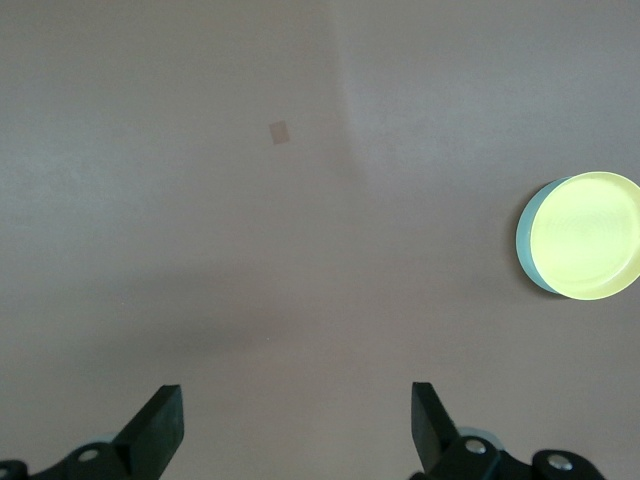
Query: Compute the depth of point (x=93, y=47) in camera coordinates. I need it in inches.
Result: 20.8 inches
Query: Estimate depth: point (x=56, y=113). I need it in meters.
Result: 0.539 meters
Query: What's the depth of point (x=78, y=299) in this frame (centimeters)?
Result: 57.5 centimeters
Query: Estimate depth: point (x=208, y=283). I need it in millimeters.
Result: 577 millimeters
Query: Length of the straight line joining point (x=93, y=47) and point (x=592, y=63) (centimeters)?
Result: 70.3 centimeters
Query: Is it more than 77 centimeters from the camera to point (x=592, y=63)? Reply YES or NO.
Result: NO
